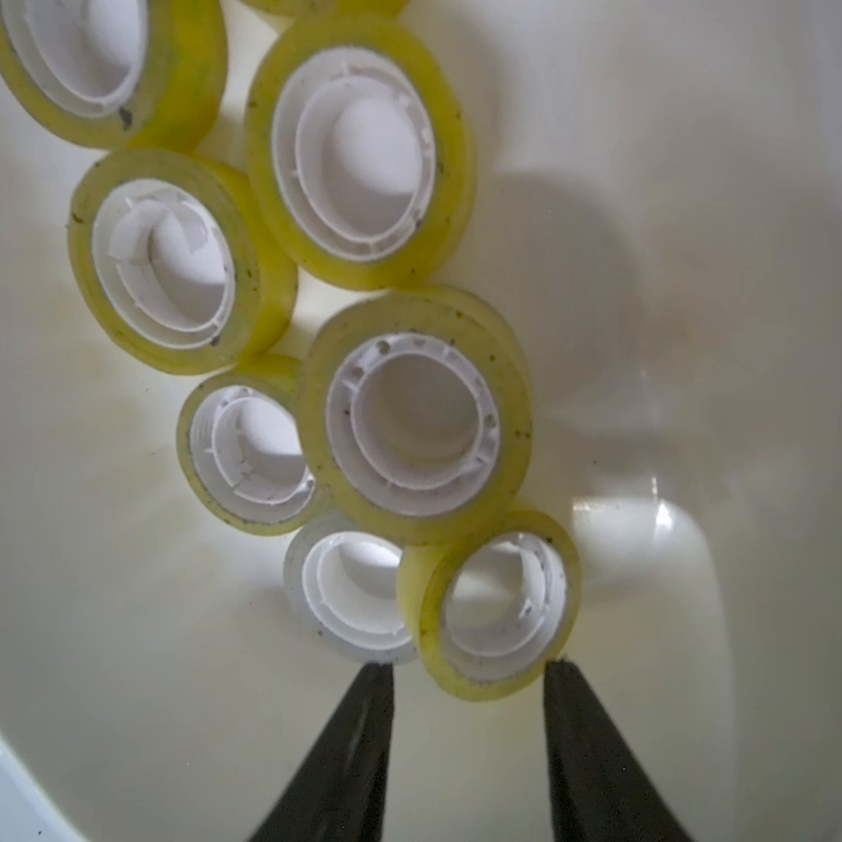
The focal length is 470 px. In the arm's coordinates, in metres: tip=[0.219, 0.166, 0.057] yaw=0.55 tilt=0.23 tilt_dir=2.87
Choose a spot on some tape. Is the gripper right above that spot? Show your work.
Tape: pixel (188, 278)
Spot straight below the gripper: (487, 553)
Error right in the picture ~ -0.078 m
Error up in the picture ~ 0.072 m
Picture right, in the arm's axes = (cos(yaw), sin(yaw)) = (cos(0.55), sin(0.55)) = (0.853, 0.523)
Picture up, in the arm's axes = (-sin(yaw), cos(yaw)) = (-0.523, 0.853)
Move = error right * picture right + error up * picture up = -0.078 * (0.853, 0.523) + 0.072 * (-0.523, 0.853) = (-0.104, 0.021) m
Goal = tip + move = (0.219, 0.166) + (-0.104, 0.021) = (0.115, 0.187) m
Distance to move = sqrt((-0.104)**2 + 0.021**2) = 0.106 m
Lined up (within 0.02 m)? 0.106 >= 0.02, so no
